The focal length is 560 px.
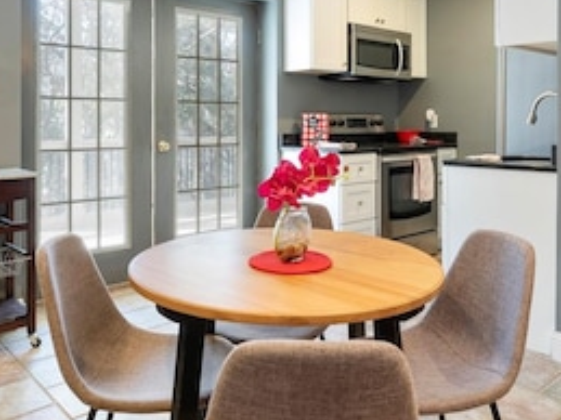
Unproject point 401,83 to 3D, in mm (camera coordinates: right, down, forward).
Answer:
(1181, -1249, 5272)

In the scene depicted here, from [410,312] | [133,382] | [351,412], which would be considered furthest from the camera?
[133,382]

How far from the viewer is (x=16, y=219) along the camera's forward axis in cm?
297

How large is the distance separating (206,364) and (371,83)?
3893mm

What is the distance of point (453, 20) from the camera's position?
15.5ft

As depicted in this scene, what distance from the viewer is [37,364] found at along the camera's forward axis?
275cm

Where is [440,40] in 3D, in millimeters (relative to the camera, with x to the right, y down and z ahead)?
(1456, -1553, 4852)

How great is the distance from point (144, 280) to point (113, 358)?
0.39 meters

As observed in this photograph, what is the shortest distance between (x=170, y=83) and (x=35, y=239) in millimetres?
1398

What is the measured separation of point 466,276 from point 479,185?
1198 mm

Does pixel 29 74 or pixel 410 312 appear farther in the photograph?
pixel 29 74

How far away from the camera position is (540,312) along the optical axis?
9.12 feet

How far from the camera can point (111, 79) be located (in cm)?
360

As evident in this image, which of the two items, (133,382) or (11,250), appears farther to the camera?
(11,250)

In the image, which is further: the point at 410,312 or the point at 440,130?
the point at 440,130

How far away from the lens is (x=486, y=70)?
4579mm

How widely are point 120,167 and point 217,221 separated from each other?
896 mm

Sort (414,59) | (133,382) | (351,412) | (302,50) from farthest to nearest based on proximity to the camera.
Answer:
1. (414,59)
2. (302,50)
3. (133,382)
4. (351,412)

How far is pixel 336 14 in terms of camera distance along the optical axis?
4.15 m

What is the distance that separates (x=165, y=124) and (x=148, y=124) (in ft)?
0.44

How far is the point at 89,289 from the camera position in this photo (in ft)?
5.79

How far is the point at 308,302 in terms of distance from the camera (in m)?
1.30

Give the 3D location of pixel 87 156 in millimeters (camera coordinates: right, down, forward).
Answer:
(-1225, -360, 3583)
